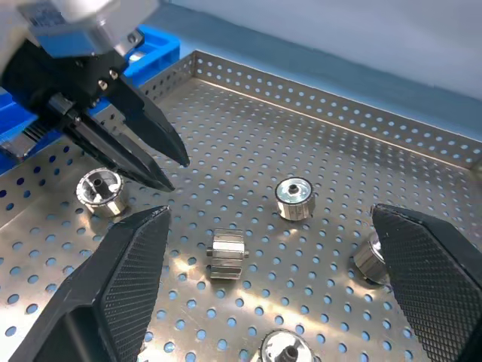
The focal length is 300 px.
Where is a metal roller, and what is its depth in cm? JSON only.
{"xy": [295, 195], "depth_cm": 27.1}
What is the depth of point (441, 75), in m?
0.578
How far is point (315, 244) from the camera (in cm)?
26.9
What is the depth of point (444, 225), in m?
0.075
